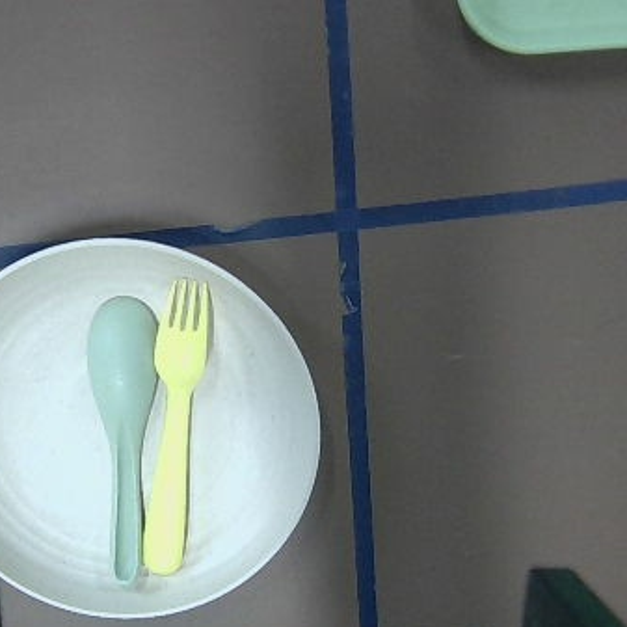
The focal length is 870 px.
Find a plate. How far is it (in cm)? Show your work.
Pixel: (10, 430)
Edge pixels: (120, 240), (120, 616)
Span in pixels = 616 - 240 = 376 px
Physical span: about 19.8 cm
Distance from the camera = focal length * physical span / span in pixels = 870 * 19.8 / 376 = 45.8 cm
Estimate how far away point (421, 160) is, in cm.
41.1
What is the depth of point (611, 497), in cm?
45.6
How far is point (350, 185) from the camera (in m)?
0.416
